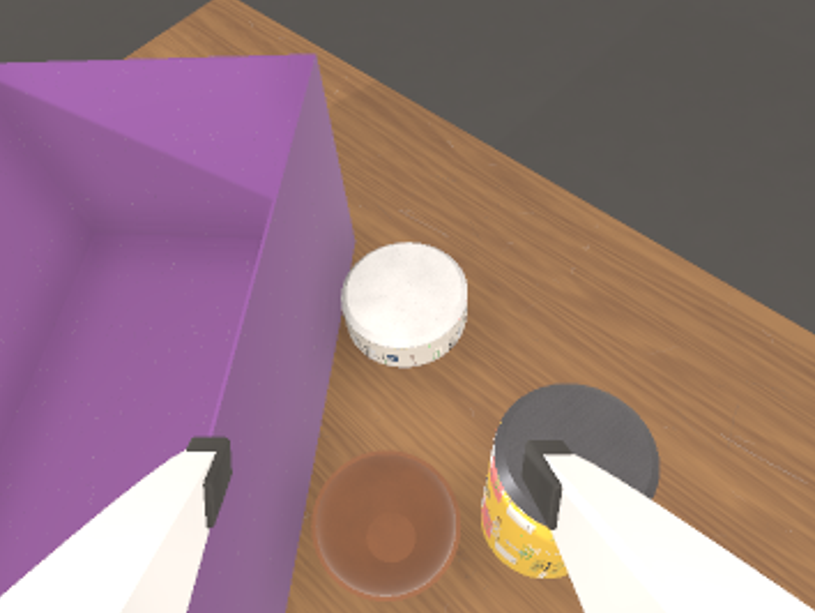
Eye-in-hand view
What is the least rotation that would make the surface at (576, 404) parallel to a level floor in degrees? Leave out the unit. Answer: 0
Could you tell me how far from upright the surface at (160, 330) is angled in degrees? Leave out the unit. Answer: 90
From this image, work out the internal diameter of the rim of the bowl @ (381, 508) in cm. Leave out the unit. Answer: 7.6
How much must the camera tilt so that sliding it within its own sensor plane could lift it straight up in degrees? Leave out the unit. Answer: 57
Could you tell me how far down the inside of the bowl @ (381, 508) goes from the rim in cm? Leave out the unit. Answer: 4.0
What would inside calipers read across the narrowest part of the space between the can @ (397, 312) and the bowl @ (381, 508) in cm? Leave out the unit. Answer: 7.4
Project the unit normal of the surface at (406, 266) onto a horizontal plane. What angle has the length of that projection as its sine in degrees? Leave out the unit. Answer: 0
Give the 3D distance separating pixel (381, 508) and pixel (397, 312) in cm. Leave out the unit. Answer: 12.5
